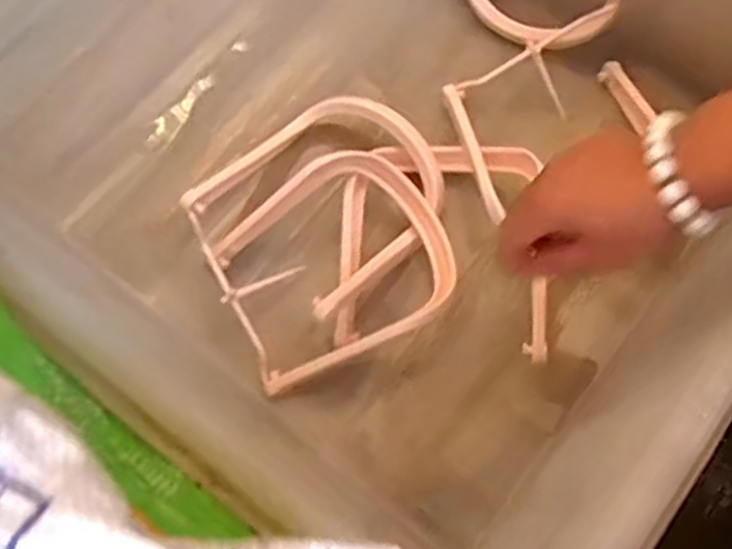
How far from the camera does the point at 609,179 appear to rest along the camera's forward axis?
0.420 metres

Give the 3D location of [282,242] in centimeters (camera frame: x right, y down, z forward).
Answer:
(-7.5, -2.8, 68.3)

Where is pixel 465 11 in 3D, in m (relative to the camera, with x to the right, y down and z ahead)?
(0.100, -0.264, 0.767)

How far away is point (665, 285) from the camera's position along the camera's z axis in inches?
22.23

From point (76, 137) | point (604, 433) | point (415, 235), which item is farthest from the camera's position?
point (76, 137)

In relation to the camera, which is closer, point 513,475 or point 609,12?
point 513,475

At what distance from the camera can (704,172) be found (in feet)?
1.273

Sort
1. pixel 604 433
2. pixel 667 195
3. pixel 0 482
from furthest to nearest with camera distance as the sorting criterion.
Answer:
pixel 604 433
pixel 667 195
pixel 0 482

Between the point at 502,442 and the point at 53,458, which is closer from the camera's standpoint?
the point at 53,458

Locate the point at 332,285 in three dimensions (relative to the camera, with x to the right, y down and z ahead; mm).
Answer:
(-29, 9, 654)

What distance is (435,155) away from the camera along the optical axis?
0.669m

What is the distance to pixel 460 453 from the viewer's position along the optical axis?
1.964 feet

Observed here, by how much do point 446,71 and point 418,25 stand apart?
6.1cm

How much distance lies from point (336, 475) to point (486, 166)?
0.285 metres

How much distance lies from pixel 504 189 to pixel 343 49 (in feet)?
0.770

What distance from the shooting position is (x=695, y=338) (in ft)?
1.475

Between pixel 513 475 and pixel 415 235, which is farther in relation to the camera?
pixel 415 235

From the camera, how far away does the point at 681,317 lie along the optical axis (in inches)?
19.14

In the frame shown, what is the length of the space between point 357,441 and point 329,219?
0.650 feet

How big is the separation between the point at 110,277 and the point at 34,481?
1.449ft

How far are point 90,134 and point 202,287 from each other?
0.701 ft

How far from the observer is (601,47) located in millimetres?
732

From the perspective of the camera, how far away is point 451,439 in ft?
1.982
